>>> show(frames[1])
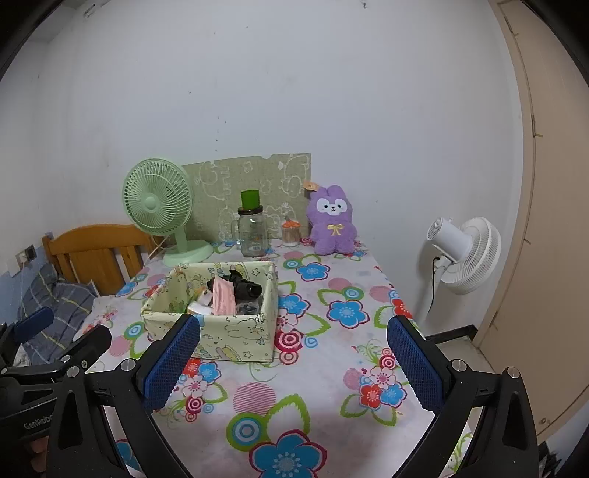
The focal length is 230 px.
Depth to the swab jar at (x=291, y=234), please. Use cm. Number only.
68.8
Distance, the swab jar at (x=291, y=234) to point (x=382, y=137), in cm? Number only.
44.8
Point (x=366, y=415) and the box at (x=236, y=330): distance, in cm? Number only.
20.5
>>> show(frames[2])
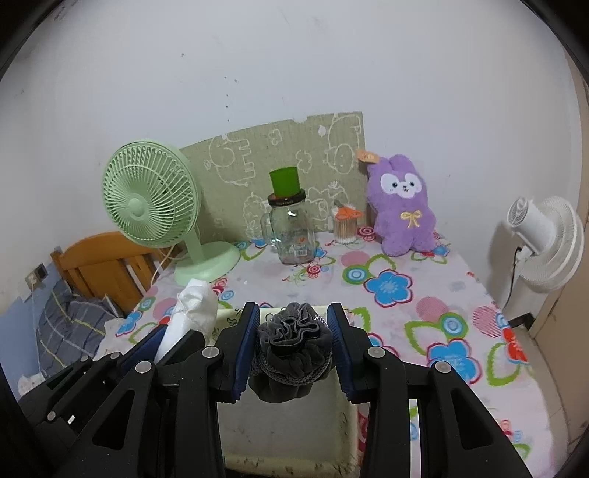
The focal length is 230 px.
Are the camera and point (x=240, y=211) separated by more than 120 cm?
no
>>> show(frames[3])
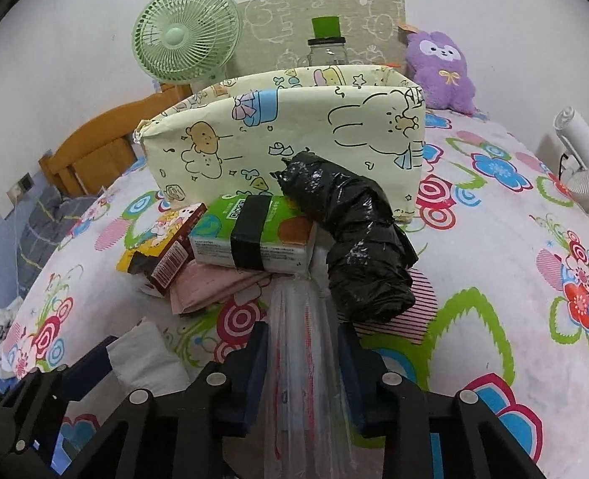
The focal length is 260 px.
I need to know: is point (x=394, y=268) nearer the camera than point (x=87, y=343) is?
yes
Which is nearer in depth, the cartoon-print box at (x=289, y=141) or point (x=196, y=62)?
cartoon-print box at (x=289, y=141)
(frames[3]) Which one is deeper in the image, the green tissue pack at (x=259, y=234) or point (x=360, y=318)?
green tissue pack at (x=259, y=234)
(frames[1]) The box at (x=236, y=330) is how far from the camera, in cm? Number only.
28.0
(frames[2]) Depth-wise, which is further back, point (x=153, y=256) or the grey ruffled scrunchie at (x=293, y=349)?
point (x=153, y=256)
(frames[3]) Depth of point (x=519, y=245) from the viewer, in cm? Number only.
14.2
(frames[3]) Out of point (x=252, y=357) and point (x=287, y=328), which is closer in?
point (x=252, y=357)
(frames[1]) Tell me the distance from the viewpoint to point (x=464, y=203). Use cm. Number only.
73.3
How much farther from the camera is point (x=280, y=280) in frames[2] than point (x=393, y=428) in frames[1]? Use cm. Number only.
23.2
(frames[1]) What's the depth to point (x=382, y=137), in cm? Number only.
64.3
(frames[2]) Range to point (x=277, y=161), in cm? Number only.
49.5
